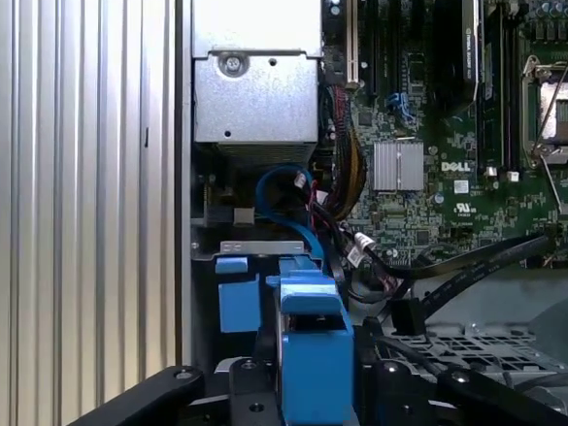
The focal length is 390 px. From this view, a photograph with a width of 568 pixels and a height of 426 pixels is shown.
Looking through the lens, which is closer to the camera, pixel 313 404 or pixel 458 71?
pixel 313 404

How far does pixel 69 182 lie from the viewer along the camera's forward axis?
0.354m

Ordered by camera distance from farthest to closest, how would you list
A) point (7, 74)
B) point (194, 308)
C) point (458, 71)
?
point (7, 74) → point (458, 71) → point (194, 308)

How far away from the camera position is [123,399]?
0.091 m

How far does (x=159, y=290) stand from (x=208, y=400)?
0.885 ft

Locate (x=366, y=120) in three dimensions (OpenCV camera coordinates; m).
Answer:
(0.073, -0.081, 0.341)

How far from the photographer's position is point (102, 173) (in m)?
0.357

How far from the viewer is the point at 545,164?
33.7 centimetres

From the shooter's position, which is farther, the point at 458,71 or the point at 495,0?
the point at 495,0

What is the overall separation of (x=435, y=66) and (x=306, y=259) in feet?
0.746

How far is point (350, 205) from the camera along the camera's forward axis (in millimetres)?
279

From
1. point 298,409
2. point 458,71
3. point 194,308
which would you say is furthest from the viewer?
point 458,71

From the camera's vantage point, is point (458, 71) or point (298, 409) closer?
point (298, 409)

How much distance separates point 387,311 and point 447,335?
0.064m

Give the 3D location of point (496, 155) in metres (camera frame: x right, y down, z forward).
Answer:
(0.178, -0.048, 0.321)

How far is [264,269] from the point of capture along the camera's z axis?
20.9 centimetres

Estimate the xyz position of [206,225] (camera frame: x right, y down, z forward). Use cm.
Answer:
(-4.4, 0.7, 21.5)

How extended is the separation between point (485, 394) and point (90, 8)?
42.8cm

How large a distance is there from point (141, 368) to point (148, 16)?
331 millimetres

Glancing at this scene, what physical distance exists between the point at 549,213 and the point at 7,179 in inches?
19.63

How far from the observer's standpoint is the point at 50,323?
1.137 feet

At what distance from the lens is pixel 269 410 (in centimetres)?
8.7

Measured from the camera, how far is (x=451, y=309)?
1.161 ft
